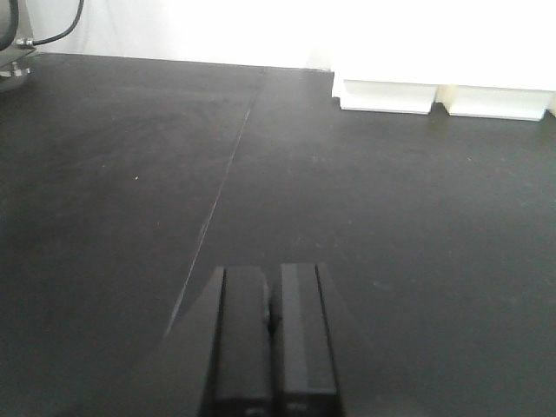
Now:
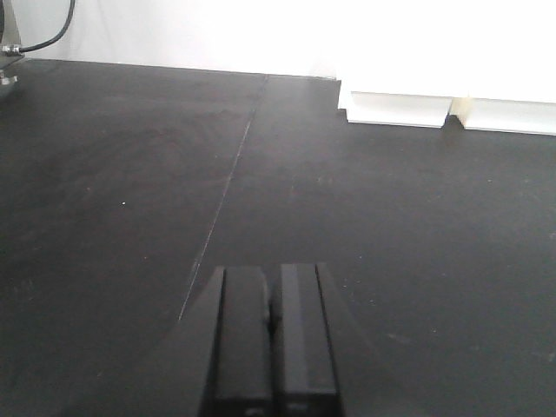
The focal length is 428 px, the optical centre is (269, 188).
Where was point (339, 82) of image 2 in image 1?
[332, 73]
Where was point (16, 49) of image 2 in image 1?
[29, 42]
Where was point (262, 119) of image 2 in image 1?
[261, 106]
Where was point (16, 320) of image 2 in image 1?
[46, 271]
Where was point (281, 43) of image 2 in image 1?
[279, 36]
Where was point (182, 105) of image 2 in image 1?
[186, 94]
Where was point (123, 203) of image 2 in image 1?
[136, 178]
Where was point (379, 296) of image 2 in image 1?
[364, 253]
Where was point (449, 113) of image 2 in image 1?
[435, 100]
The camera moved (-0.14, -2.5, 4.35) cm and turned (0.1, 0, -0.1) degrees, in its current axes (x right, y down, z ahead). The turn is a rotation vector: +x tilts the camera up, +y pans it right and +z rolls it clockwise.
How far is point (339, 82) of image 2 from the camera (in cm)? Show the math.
Match in image 1: (332, 73)
Lens distortion: small
Without the rotation = (332, 73) rotated by (-0.1, 0, 0.1) degrees = (332, 74)
Shift in y = 74 - 82 = -8 px, too small to triangulate
Depth by eye ≈ 75.0 cm
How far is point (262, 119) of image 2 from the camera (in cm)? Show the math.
Match in image 1: (261, 106)
Lens distortion: small
Without the rotation = (261, 106) rotated by (-0.1, 0, 0.1) degrees = (261, 107)
Shift in y = 107 - 119 = -12 px
Pixels from centre = 107 - 188 = -81 px
Depth = (focal length × move down - pixels from centre × move ahead) / shift = (428 × (-2.5) - (-81) × 4.35) / (-12) = (-1070 - (-352.35)) / (-12) = -717.65 / (-12) = 59.8 cm
